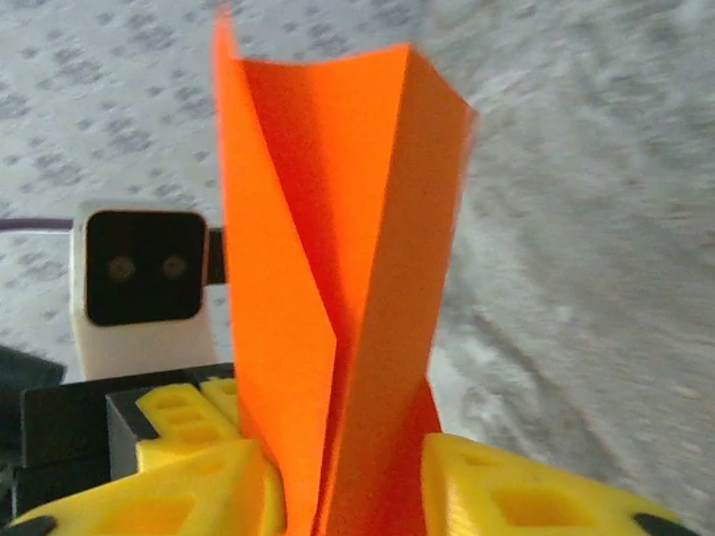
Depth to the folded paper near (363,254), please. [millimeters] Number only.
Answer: 94
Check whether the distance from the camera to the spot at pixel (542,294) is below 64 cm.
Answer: yes
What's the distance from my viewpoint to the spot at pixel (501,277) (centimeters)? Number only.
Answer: 36.7
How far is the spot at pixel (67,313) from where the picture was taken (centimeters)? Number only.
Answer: 59.8
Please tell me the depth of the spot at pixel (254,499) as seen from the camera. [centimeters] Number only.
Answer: 8.7
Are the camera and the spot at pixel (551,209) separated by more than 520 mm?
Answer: no
